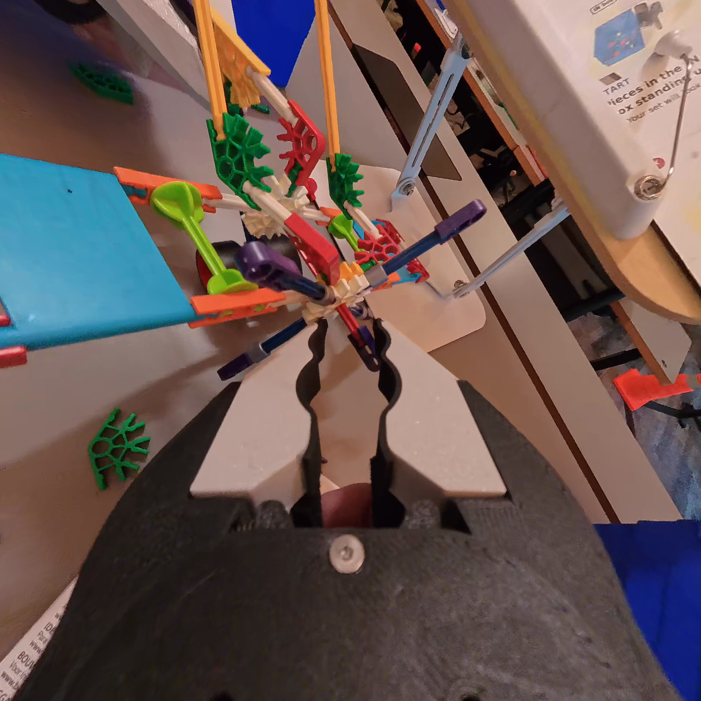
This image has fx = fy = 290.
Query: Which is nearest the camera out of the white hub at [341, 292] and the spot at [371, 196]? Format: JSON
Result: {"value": "white hub at [341, 292]"}
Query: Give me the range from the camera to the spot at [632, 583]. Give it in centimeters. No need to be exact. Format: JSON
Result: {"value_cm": 21}
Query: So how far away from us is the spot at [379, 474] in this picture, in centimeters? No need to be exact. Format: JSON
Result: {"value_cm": 20}
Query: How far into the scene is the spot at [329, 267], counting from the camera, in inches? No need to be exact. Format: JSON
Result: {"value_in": 5}
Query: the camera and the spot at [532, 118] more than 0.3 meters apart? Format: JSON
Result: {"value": false}
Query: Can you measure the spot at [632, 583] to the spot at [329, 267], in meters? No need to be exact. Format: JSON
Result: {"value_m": 0.30}
